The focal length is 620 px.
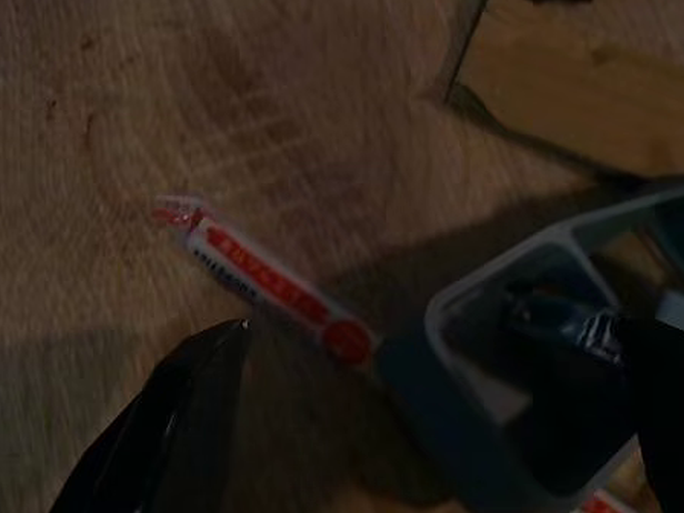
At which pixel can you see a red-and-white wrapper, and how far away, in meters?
[274,290], 0.148 meters

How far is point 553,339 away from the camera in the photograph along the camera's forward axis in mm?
123

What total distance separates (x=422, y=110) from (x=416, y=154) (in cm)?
1.4

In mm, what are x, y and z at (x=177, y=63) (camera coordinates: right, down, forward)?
(-43, -51, 167)

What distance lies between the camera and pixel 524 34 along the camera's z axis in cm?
17.2

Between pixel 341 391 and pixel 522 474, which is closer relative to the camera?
pixel 522 474

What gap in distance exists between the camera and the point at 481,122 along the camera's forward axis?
0.169 meters

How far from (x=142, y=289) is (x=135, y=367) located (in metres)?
0.018

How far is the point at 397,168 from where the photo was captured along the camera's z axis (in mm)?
163

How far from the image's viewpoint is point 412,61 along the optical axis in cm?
17.3

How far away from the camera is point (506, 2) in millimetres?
175

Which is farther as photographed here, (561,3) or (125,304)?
(561,3)

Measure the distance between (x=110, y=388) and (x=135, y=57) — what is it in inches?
3.36

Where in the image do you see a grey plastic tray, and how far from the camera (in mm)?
(451,414), 116 mm

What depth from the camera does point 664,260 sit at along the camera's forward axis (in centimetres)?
16.0

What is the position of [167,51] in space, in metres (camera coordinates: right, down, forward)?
(-0.046, -0.054, 0.168)

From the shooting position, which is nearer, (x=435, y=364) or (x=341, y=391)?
(x=435, y=364)

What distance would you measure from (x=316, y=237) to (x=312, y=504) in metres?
0.061

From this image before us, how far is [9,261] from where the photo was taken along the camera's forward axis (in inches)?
5.74
